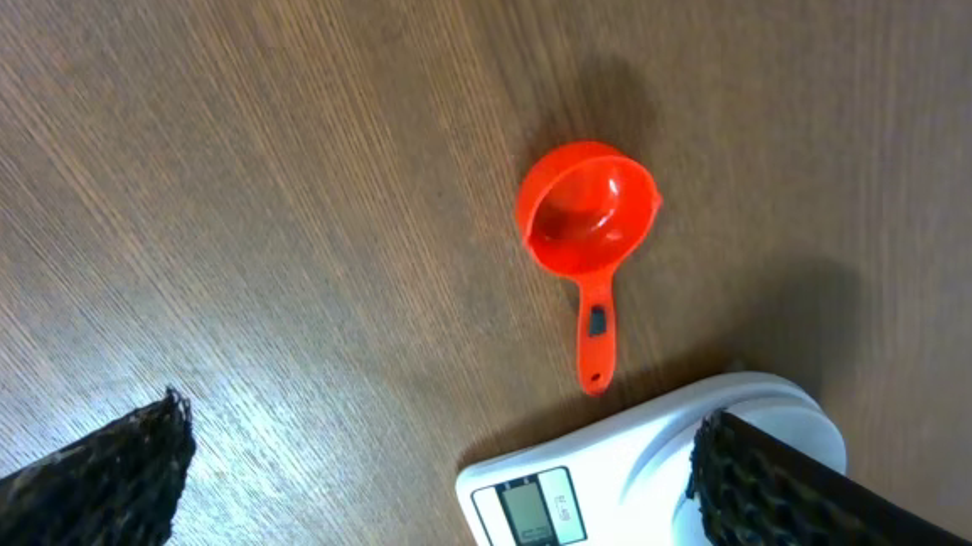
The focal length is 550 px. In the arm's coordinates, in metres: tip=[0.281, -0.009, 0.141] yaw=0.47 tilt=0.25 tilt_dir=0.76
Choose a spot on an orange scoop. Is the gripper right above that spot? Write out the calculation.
Orange scoop: pixel (588, 206)
Going straight down, the gripper lands at: (365, 189)
Offset right in the picture ≈ 0.102 m
Offset up in the picture ≈ -0.011 m
Picture right, in the arm's axes = (cos(yaw), sin(yaw)) = (cos(0.47), sin(0.47)) = (0.892, 0.453)
Picture up, in the arm's axes = (-sin(yaw), cos(yaw)) = (-0.453, 0.892)
Move = offset right × picture right + offset up × picture up = 0.102 × (0.892, 0.453) + (-0.011) × (-0.453, 0.892) = (0.096, 0.036) m
Target = tip + move = (0.281, -0.009) + (0.096, 0.036) = (0.377, 0.027) m
Length of the move = √(0.096² + 0.036²) = 0.103 m
Lined up (within 0.02 m)? 0.103 ≥ 0.02, so no
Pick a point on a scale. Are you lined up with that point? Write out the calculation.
Scale: pixel (588, 489)
Going straight down, the gripper lands at: (365, 189)
Offset right in the picture ≈ 0.114 m
Offset up in the picture ≈ -0.173 m
Picture right, in the arm's axes = (cos(yaw), sin(yaw)) = (cos(0.47), sin(0.47)) = (0.892, 0.453)
Picture up, in the arm's axes = (-sin(yaw), cos(yaw)) = (-0.453, 0.892)
Move = offset right × picture right + offset up × picture up = 0.114 × (0.892, 0.453) + (-0.173) × (-0.453, 0.892) = (0.180, -0.103) m
Target = tip + move = (0.281, -0.009) + (0.180, -0.103) = (0.461, -0.112) m
Length of the move = √(0.180² + (-0.103)²) = 0.207 m
Lined up (within 0.02 m)? 0.207 ≥ 0.02, so no
